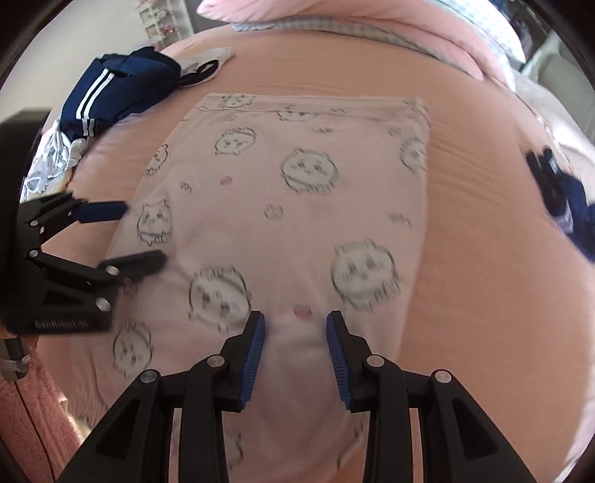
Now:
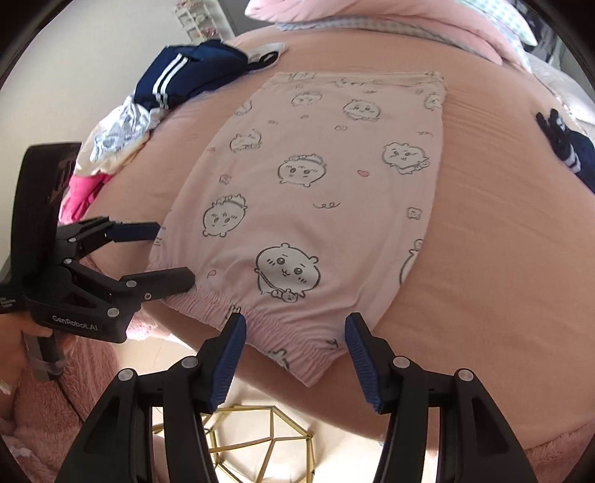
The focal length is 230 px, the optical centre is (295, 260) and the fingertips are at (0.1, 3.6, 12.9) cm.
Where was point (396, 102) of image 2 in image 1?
[359, 149]
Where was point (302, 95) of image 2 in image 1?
[231, 135]
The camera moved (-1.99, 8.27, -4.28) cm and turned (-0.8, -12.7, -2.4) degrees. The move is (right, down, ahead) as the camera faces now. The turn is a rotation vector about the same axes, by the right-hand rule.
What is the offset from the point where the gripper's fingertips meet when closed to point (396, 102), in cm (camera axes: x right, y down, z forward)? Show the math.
Same point in image 1: (359, 149)
Lens distortion: too large to triangulate
Depth by eye ≈ 18.0 cm
Right of the camera ≈ 10.6 cm
Down from the camera ≈ -16.5 cm
Offset = (right, down, depth) - fingertips = (10.6, -16.5, 18.0) - (0.1, 3.6, 12.9) = (10.5, -20.1, 5.1) cm
Between the fingers? no
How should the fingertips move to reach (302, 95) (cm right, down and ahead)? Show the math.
Same point in image 1: (231, 135)
Lens distortion: too large to triangulate
Depth by eye ≈ 22.2 cm
Right of the camera ≈ 0.9 cm
Down from the camera ≈ -19.7 cm
Offset = (right, down, depth) - fingertips = (0.9, -19.7, 22.2) - (0.1, 3.6, 12.9) = (0.8, -23.3, 9.3) cm
Between the fingers? no
